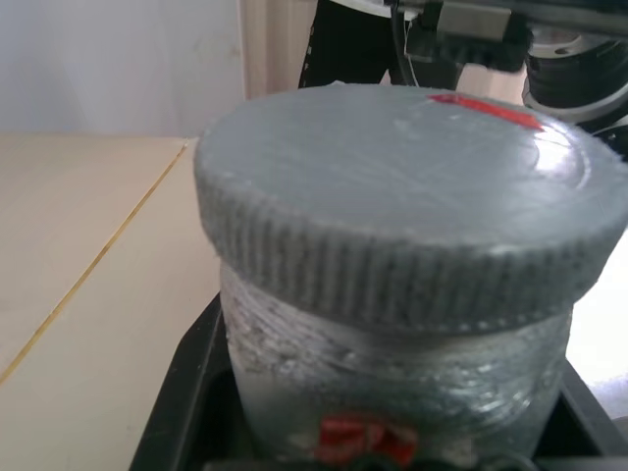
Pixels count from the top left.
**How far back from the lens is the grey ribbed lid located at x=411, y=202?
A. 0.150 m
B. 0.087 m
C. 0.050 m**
C.

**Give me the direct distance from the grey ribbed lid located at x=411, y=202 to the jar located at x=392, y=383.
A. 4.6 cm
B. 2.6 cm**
B.

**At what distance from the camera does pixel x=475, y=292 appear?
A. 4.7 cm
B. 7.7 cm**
A.

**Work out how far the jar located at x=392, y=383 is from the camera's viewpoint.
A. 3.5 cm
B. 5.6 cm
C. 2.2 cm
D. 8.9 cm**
B.

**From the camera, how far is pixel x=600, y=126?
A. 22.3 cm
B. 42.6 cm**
A.

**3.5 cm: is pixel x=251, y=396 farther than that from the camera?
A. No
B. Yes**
B.

